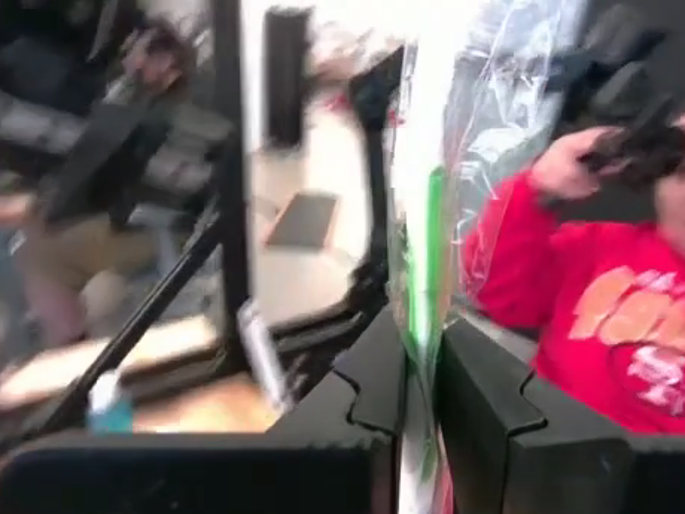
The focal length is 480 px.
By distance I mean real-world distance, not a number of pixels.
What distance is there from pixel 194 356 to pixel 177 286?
14.7 cm

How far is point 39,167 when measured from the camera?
0.798 feet

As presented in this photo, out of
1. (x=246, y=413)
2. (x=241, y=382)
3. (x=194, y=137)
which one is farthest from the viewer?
(x=241, y=382)

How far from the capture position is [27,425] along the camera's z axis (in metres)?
0.57

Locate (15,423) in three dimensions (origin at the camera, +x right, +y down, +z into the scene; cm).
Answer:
(-37.0, 18.9, 56.7)

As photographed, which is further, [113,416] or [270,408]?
[270,408]

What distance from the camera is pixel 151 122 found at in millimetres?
238

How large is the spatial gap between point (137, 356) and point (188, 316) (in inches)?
5.29

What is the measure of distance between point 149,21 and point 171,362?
540 mm

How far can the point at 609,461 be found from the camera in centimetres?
4.0

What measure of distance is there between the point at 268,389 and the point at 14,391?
31.3 cm

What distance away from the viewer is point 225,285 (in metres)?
0.64

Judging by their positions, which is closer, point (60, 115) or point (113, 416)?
point (60, 115)

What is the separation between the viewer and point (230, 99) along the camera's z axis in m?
0.57

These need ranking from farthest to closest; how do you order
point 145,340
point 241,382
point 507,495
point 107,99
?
point 145,340 → point 241,382 → point 107,99 → point 507,495

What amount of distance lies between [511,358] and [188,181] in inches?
9.02

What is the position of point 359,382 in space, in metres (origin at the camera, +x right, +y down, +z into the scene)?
(0.003, 0.019, 0.072)

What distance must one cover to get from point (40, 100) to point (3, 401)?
51.4 centimetres

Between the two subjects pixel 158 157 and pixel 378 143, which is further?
pixel 378 143

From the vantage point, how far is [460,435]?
0.08m

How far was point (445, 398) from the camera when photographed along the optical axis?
0.305ft

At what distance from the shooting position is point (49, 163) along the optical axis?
0.24 meters

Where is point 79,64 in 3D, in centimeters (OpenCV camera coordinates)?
(-12.7, -9.3, 24.0)
